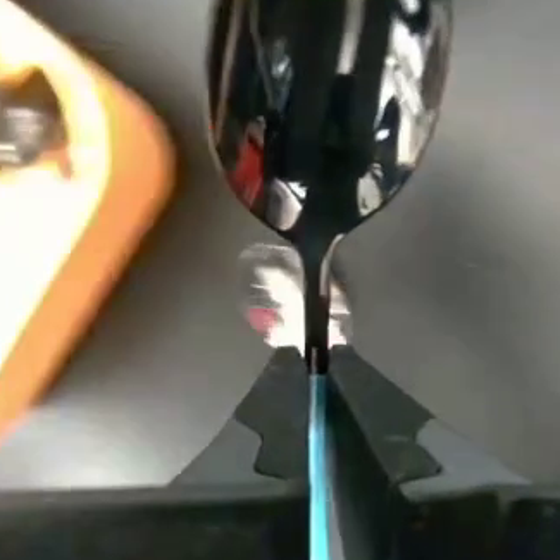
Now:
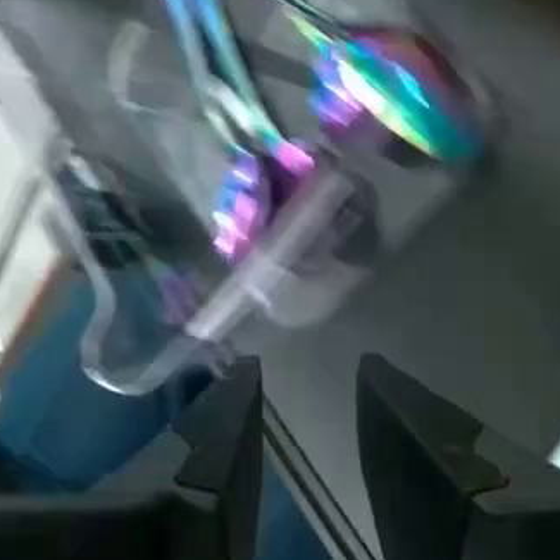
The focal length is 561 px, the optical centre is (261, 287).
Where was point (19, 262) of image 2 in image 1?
out of view
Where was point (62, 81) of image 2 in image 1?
out of view
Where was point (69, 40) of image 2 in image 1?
out of view
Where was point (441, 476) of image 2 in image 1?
on the gripper
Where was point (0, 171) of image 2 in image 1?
out of view
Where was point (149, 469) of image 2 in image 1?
on the gripper
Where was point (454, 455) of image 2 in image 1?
on the gripper
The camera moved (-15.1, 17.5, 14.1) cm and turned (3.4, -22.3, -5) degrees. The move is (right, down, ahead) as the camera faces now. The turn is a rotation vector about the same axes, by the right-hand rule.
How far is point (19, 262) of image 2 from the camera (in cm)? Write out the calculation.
Same point in image 1: out of view, so can't triangulate
Depth: about 173.0 cm
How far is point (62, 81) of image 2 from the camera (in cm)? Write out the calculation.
Same point in image 1: out of view, so can't triangulate
Depth: about 41.5 cm
